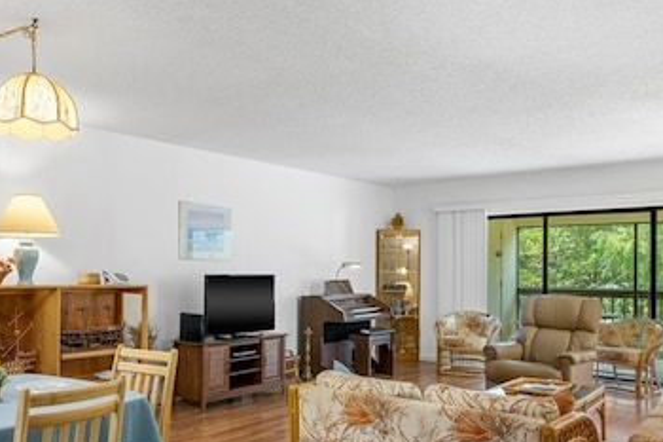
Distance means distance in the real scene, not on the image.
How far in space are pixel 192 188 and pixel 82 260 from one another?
1.45 m

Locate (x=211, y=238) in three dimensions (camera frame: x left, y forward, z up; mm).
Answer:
(1241, 6723, -180)

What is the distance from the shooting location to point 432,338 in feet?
30.1

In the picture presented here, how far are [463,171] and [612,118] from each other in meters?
2.82

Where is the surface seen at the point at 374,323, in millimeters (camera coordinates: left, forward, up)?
(-519, 8381, -1300)

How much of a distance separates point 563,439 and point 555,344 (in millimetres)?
3987

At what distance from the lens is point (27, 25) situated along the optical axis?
128 inches

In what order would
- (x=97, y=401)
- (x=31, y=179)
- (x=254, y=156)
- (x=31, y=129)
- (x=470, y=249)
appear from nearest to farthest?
(x=97, y=401) → (x=31, y=129) → (x=31, y=179) → (x=254, y=156) → (x=470, y=249)

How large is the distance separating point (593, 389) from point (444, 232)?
161 inches

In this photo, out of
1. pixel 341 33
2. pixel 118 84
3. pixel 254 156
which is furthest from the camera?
pixel 254 156

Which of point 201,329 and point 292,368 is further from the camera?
point 292,368

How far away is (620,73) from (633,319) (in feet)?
12.9

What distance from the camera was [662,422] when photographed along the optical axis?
3946 mm

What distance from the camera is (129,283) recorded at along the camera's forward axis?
5.73 metres

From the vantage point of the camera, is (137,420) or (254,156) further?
(254,156)

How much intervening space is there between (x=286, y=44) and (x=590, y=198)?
18.0 ft

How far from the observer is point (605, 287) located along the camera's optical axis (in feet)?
26.8

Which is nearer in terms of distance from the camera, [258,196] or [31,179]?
[31,179]

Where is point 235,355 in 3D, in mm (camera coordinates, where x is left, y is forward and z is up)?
(930, 6268, -1301)

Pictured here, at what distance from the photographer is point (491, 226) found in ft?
29.7

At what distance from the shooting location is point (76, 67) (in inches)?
155

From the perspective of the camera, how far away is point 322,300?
7.69m

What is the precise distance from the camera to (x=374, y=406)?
3.18m
